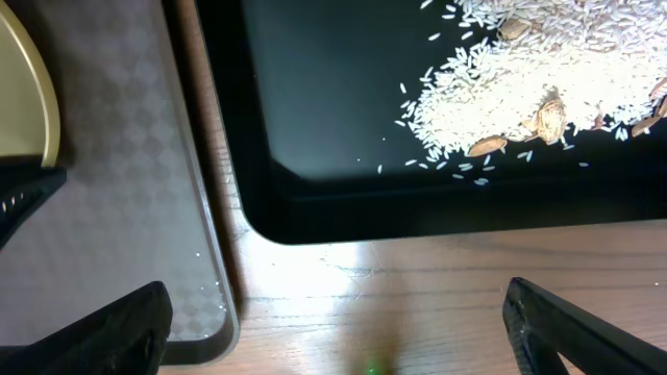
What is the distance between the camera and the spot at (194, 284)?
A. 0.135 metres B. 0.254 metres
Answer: B.
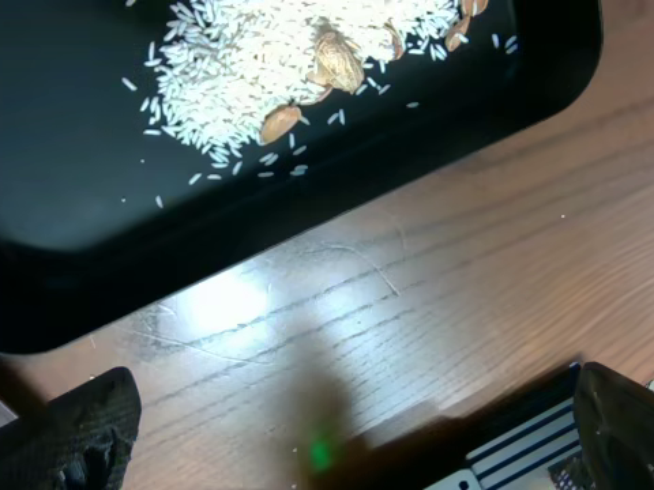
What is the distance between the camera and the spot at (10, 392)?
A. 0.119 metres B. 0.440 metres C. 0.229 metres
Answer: C.
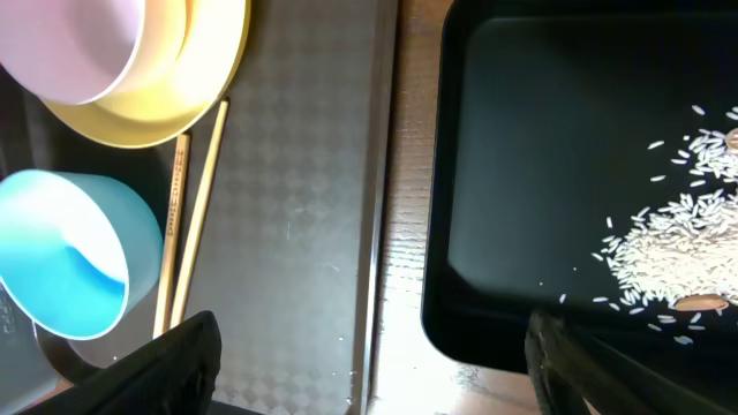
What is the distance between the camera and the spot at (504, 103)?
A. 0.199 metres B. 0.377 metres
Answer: A.
